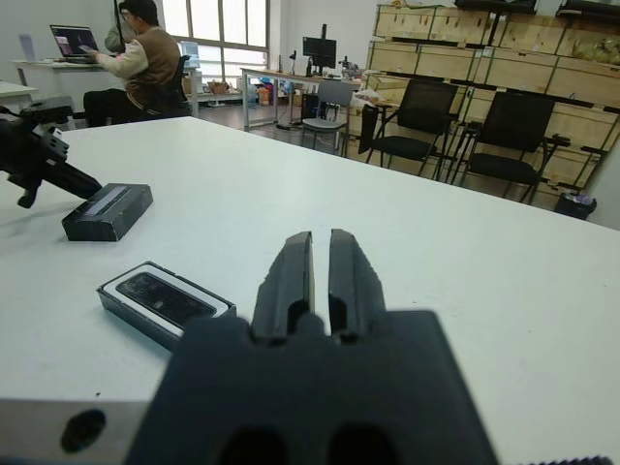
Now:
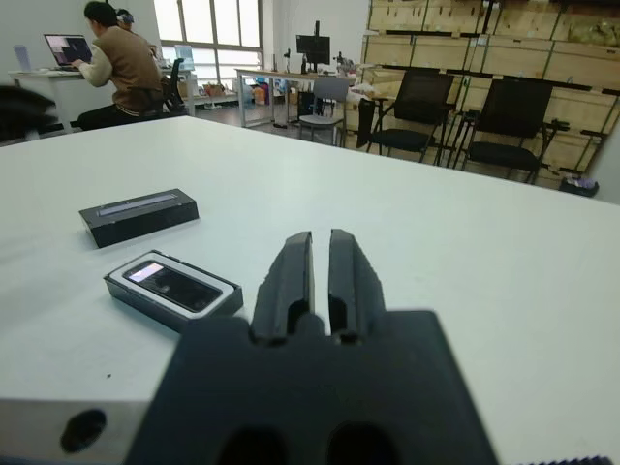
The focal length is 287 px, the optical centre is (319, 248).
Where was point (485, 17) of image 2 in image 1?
[491, 29]
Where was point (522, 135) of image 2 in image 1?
[523, 148]
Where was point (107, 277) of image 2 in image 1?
[100, 289]
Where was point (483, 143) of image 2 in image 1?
[484, 155]
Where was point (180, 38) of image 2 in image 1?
[187, 34]
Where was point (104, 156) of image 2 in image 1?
[104, 155]
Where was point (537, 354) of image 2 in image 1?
[526, 384]
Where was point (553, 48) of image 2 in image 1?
[557, 64]
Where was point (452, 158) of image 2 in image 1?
[453, 168]
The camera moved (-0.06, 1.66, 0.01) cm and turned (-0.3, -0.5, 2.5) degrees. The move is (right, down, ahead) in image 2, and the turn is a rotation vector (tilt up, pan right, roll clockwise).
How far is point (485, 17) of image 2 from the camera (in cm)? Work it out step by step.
Match in image 1: (491, 29)
Lens distortion: small
Without the rotation = (491, 29) rotated by (0.3, 0.5, -2.5) degrees = (485, 18)
Disparity in y = 18 - 17 = 1 px, too small to triangulate
Estimated depth: about 224.7 cm
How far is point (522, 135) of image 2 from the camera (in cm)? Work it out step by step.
Match in image 1: (523, 148)
Lens distortion: small
Without the rotation = (523, 148) rotated by (0.3, 0.5, -2.5) degrees = (523, 137)
Disparity in y = 137 - 135 = 2 px, too small to triangulate
Estimated depth: about 215.8 cm
